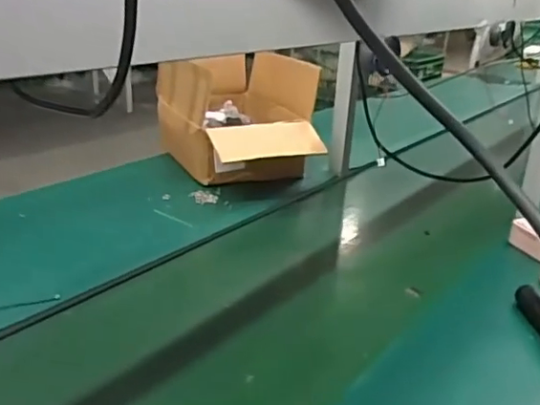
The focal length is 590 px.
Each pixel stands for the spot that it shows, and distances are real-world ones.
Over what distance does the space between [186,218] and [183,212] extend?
0.025 m

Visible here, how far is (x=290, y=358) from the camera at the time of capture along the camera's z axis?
33.15 inches

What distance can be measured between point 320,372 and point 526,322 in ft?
0.978

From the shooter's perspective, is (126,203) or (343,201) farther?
(343,201)

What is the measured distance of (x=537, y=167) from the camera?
3.670 feet

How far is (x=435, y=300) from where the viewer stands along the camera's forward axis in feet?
2.968

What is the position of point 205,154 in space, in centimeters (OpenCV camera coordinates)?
(-13.6, -10.2, 124.3)

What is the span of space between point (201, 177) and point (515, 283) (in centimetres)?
65.8

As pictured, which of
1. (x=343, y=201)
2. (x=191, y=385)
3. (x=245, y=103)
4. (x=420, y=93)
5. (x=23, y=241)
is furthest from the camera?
(x=245, y=103)

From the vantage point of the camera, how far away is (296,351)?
0.848 metres

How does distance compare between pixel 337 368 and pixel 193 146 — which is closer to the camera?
pixel 337 368

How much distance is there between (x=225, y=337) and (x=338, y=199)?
2.025 ft

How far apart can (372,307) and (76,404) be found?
442 mm

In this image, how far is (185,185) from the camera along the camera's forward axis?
125.3 centimetres

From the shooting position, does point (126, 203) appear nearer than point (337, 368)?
No

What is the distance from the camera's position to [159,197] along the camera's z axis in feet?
3.902

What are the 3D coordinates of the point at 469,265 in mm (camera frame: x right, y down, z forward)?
(341, 107, 1006)

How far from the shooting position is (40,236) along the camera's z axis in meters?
1.017

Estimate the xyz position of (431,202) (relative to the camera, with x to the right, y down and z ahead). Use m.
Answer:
(0.371, -0.001, 1.353)

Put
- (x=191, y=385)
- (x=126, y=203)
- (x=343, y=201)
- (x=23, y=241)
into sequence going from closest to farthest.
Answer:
(x=191, y=385) < (x=23, y=241) < (x=126, y=203) < (x=343, y=201)

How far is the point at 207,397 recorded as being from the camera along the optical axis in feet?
2.554

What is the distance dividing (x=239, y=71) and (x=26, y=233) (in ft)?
2.490

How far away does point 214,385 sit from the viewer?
0.787 metres
